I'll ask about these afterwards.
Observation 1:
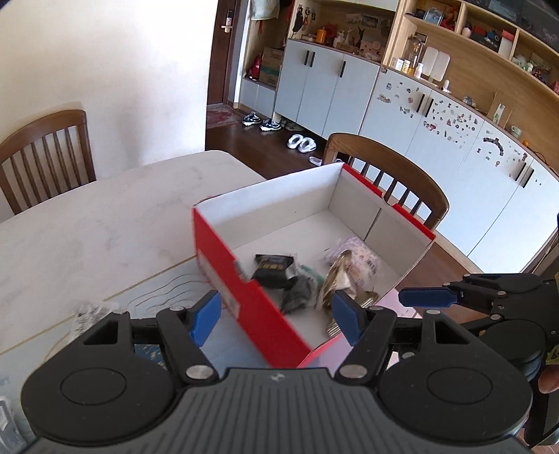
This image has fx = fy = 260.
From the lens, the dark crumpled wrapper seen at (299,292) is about 32.2 cm away.
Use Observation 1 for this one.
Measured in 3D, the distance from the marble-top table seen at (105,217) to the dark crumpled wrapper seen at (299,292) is 35.9 cm.
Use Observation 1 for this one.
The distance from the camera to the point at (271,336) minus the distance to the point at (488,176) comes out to -100.3 cm.
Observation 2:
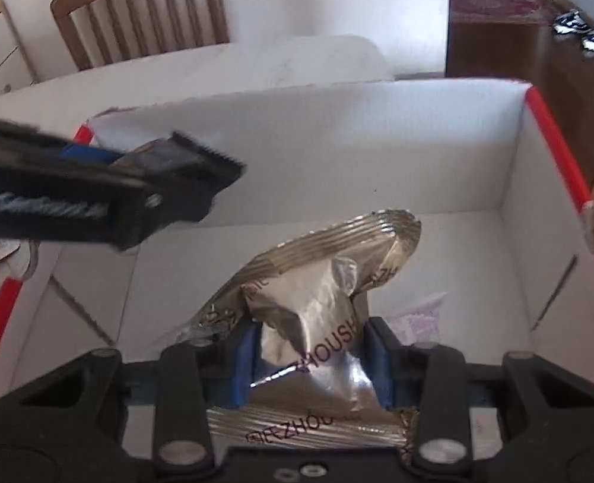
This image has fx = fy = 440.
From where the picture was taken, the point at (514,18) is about 204.1 cm away.
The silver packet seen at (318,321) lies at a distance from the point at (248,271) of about 2.9 cm.
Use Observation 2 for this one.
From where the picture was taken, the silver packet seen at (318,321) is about 13.1 cm away.
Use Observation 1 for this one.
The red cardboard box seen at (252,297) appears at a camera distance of 24.8 cm.
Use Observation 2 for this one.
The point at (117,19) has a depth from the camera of 101.8 cm.
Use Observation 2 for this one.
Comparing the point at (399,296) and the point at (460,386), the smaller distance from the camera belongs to the point at (460,386).
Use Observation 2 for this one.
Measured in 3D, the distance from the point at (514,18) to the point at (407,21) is 145.0 cm.
